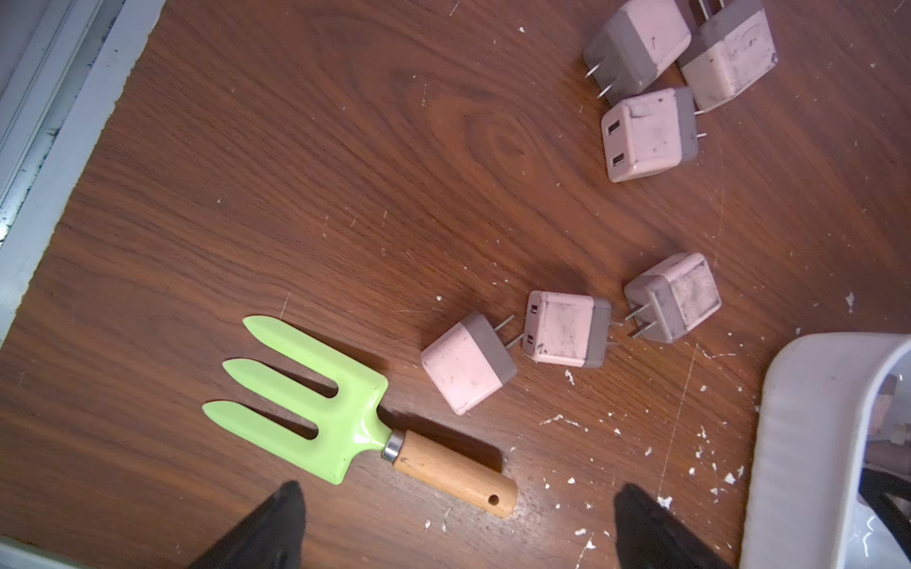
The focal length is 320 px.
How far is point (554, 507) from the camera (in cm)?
23.3
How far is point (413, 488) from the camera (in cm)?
21.2
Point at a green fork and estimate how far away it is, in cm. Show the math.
Location: (352, 431)
Edges: (227, 360), (511, 512)
Size in the image = sqrt((511 - 227)^2 + (512 - 360)^2) = 322 px
Physical size ≈ 19.1 cm
Distance from the camera = focal length * physical size / size in the image = 320 * 19.1 / 322 = 19.0 cm
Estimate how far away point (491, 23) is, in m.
0.196
